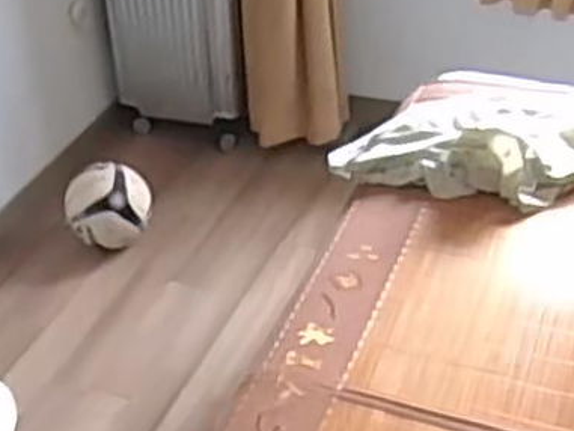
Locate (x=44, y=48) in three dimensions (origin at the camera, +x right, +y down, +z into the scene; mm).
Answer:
(-623, -429, 2551)

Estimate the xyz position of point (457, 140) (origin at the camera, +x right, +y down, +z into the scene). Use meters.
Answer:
(0.285, -0.126, 1.738)

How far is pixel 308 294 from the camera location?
1.527 meters

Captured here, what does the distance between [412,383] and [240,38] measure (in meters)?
1.444

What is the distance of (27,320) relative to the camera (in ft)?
7.515

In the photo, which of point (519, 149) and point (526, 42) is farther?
point (526, 42)

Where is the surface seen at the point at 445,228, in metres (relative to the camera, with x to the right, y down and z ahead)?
(0.249, 0.020, 1.632)

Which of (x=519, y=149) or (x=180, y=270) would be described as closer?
(x=519, y=149)

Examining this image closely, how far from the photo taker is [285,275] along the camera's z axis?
2380 millimetres

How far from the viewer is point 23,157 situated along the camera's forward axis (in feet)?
8.545

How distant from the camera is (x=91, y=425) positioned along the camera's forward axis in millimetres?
2025

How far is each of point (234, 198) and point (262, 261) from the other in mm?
277

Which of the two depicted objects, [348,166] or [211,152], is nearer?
[348,166]

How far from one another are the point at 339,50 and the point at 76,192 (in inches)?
32.12

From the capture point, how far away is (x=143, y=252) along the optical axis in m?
2.430

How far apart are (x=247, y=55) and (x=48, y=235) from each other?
0.699 metres

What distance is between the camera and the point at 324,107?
269.1 centimetres

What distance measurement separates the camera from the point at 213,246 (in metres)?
2.474

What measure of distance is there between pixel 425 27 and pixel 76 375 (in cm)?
125.7

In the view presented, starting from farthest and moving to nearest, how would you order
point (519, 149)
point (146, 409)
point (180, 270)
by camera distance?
point (180, 270)
point (146, 409)
point (519, 149)

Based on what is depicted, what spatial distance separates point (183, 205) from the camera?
259.0cm

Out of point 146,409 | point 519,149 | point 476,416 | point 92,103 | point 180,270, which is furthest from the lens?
point 92,103

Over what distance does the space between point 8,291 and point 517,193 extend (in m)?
1.265
